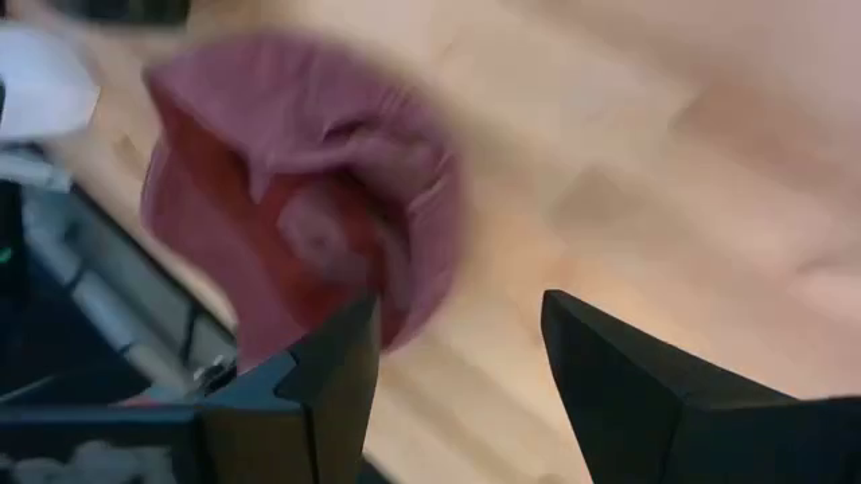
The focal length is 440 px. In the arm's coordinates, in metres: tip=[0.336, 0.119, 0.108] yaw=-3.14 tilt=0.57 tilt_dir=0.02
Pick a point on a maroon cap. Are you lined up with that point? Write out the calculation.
Maroon cap: pixel (303, 214)
Going straight down, the gripper lands at: (592, 204)
Error right in the picture ≈ -0.148 m
Error up in the picture ≈ -0.019 m
Picture right, in the arm's axes = (cos(yaw), sin(yaw)) = (cos(-3.14), sin(-3.14)) = (-1.000, -0.002)
Picture up, in the arm's axes = (-sin(yaw), cos(yaw)) = (0.002, -1.000)
Move = error right × picture right + error up × picture up = -0.148 × (-1.000, -0.002) + (-0.019) × (0.002, -1.000) = (0.148, 0.019) m
Target = tip + move = (0.336, 0.119) + (0.148, 0.019) = (0.484, 0.138) m
Distance to move = √(0.148² + 0.019²) = 0.149 m
Lined up (within 0.02 m)? 0.149 ≥ 0.02, so no
